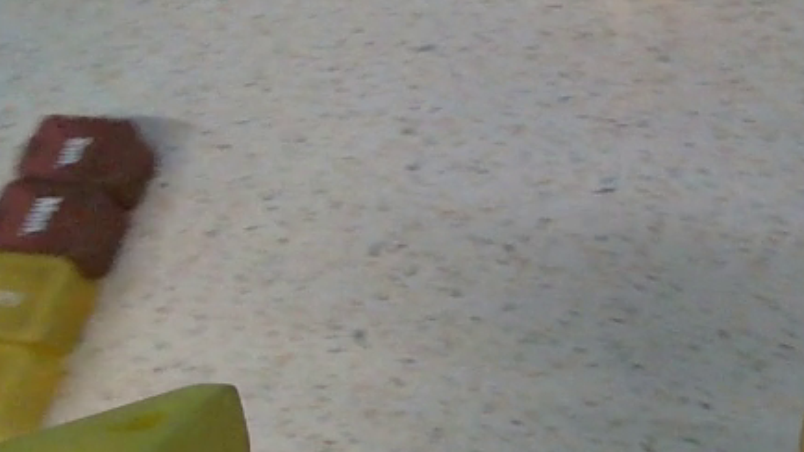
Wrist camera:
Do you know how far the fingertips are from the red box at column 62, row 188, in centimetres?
22.8 cm.

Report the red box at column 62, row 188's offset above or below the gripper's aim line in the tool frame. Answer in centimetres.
5.1 cm down.

